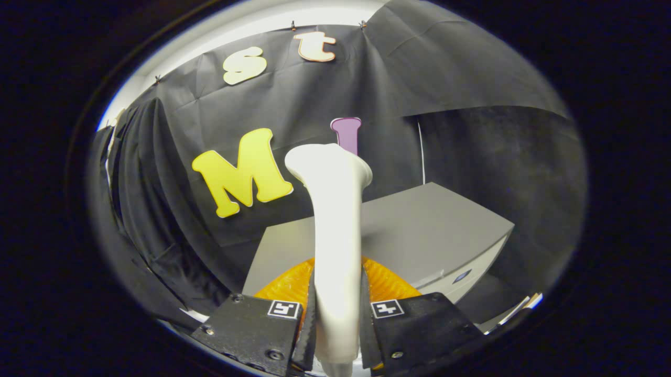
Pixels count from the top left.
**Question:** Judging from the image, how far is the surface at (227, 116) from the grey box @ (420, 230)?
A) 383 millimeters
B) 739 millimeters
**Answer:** B

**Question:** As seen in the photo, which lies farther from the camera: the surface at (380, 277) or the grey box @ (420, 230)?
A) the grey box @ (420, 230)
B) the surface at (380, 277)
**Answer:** A

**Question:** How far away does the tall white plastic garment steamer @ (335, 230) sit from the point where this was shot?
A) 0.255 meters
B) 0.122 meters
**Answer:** B

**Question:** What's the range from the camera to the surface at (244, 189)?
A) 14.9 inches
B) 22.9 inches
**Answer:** B

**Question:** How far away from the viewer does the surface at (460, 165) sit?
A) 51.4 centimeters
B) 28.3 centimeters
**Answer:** A

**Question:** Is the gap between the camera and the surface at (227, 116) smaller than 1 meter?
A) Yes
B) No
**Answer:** A

